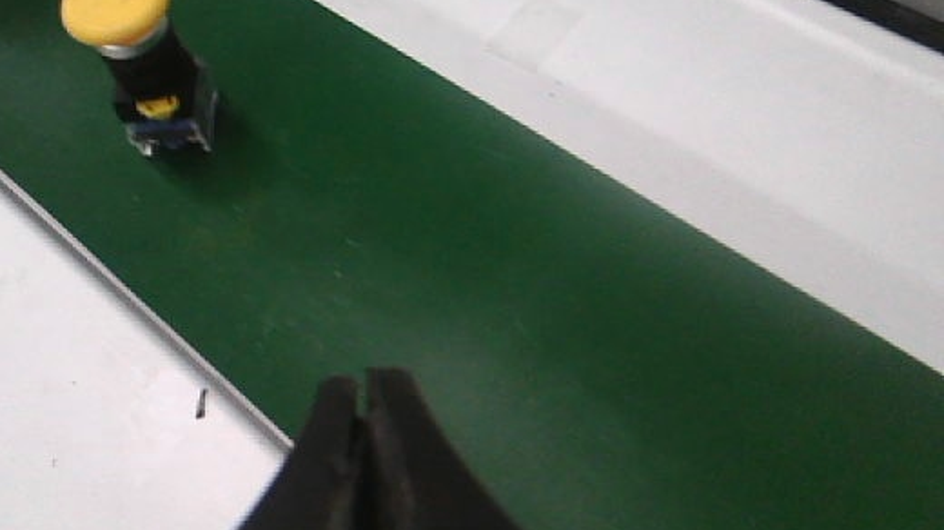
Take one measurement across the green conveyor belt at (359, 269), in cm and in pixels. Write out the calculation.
Real size: about 14.4 cm
Endpoints: (271, 417), (464, 94)
Apparent size = sqrt((464 - 271)^2 + (417 - 94)^2) = 376 px
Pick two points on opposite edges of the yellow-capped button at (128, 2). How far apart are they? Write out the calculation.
Real size: about 3.6 cm
Endpoints: (62, 2), (169, 2)
Apparent size = 169 - 62 = 107 px
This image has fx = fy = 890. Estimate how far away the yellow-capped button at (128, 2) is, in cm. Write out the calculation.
Distance = focal length * real size / apparent size = 890 * 3.6 / 107 = 29.9 cm
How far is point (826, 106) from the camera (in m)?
0.41
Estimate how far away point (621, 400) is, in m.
0.28
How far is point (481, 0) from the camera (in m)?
0.47
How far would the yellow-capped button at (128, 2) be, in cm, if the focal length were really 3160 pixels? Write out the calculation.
Distance = focal length * real size / apparent size = 3160 * 3.6 / 107 = 106.3 cm
